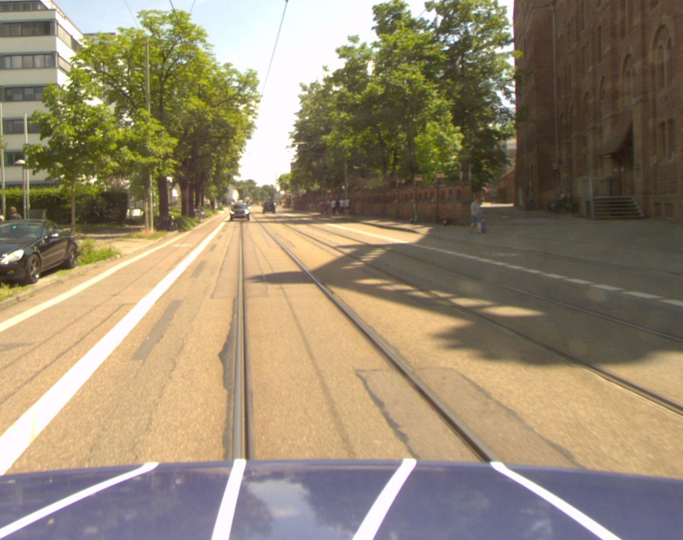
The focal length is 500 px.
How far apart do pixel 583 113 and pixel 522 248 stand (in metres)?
28.6

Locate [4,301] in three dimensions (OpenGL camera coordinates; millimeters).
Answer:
(-6125, -630, -8187)

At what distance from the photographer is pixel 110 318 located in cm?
725

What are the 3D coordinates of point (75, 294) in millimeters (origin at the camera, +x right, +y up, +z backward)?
(-5404, -534, -9383)

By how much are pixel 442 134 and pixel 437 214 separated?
527cm

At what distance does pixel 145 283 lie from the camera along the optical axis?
10528 millimetres

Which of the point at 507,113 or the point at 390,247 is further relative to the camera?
the point at 507,113

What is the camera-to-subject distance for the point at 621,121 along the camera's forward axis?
30.9m

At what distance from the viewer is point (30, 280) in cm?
914

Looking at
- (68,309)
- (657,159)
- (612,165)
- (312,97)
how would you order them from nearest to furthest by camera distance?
1. (68,309)
2. (657,159)
3. (612,165)
4. (312,97)

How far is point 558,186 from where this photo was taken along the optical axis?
5210 centimetres

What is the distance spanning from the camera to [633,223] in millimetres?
25340

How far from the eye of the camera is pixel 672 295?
9.55 metres

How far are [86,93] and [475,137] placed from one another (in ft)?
118

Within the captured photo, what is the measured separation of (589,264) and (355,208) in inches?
1444

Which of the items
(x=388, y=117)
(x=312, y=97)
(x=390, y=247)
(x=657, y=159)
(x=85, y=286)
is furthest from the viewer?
(x=312, y=97)

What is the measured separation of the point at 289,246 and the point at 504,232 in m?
10.4

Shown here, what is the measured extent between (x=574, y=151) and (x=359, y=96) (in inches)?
673

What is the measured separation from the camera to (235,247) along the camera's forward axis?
18333 mm

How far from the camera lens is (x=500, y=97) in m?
42.9

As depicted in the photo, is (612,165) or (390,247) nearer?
(390,247)

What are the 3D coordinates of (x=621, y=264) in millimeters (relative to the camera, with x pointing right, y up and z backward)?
(6482, 257, -13790)
